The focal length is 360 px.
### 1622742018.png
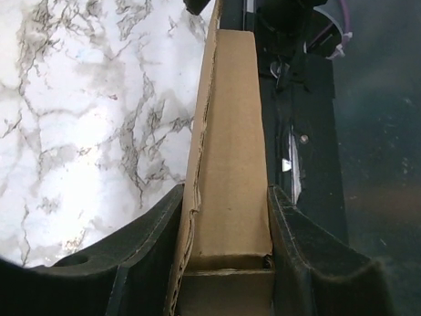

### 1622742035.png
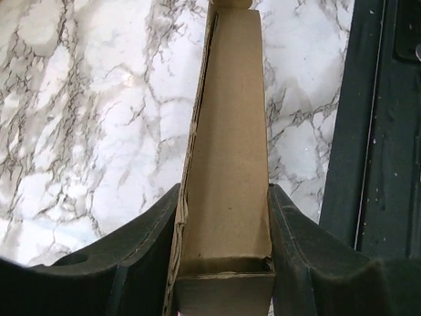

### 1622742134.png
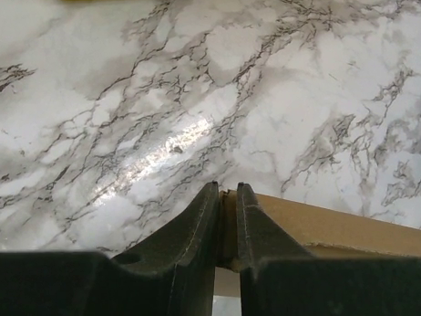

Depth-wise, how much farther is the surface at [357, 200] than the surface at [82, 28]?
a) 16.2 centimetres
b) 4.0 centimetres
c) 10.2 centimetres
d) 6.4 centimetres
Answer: d) 6.4 centimetres
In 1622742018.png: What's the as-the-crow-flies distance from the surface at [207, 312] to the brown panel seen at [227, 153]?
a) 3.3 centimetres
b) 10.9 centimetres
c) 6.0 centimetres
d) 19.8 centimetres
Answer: c) 6.0 centimetres
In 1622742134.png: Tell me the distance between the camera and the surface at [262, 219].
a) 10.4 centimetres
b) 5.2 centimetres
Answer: a) 10.4 centimetres
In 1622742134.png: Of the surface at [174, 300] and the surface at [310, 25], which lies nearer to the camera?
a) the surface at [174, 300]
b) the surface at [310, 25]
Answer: a) the surface at [174, 300]
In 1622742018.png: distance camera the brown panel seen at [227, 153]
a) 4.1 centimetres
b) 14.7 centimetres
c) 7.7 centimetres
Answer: b) 14.7 centimetres
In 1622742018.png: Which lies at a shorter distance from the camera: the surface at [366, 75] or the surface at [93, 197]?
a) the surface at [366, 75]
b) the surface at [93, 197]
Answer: b) the surface at [93, 197]
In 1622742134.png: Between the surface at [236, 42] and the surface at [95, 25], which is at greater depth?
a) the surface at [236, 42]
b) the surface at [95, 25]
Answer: a) the surface at [236, 42]
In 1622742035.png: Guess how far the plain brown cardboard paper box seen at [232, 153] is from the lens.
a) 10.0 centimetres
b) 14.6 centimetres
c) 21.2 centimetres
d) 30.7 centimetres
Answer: b) 14.6 centimetres
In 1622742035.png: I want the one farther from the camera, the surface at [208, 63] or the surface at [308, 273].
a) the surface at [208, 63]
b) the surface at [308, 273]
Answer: a) the surface at [208, 63]
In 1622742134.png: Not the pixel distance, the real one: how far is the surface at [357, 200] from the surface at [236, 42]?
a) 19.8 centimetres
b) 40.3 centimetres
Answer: a) 19.8 centimetres
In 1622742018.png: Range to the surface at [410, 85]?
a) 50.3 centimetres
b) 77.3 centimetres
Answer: a) 50.3 centimetres
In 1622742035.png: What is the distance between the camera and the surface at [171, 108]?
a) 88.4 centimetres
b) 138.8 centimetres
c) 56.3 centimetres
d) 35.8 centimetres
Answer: d) 35.8 centimetres
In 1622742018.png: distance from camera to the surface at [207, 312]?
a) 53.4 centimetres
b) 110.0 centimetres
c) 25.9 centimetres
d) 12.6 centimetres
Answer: d) 12.6 centimetres
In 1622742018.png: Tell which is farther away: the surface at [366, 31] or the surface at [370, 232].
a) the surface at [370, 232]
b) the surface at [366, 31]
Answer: b) the surface at [366, 31]
